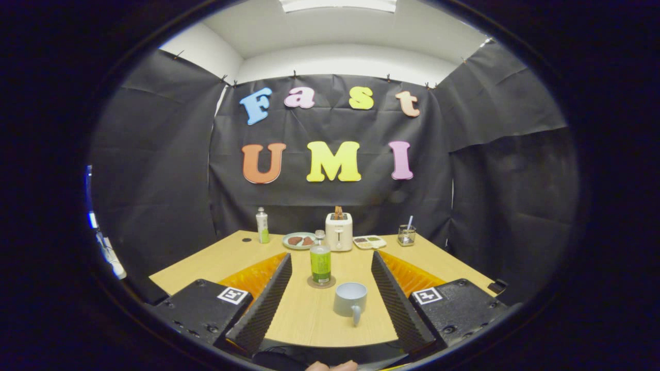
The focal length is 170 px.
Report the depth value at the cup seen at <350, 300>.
The cup seen at <350, 300> sits about 275 millimetres away.

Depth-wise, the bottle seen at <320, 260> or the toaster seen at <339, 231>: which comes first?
The bottle is nearer.

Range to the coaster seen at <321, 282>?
Maybe 436 millimetres.

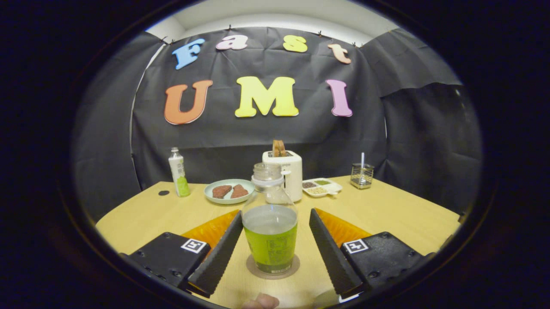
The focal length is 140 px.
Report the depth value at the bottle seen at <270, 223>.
The bottle seen at <270, 223> sits about 119 millimetres away.

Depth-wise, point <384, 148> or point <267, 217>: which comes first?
Point <267, 217> is nearer.

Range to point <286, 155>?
Maybe 476 millimetres.

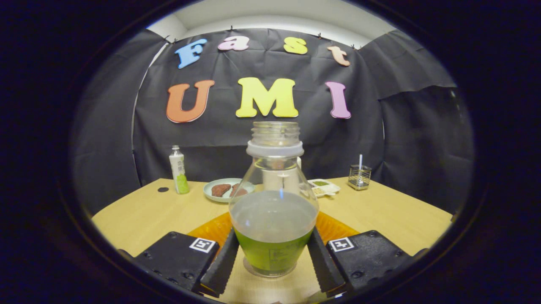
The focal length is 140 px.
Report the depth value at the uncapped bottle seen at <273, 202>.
The uncapped bottle seen at <273, 202> sits about 79 millimetres away.

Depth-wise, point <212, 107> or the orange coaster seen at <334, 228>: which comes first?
The orange coaster seen at <334, 228> is nearer.

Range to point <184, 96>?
Maybe 599 millimetres.

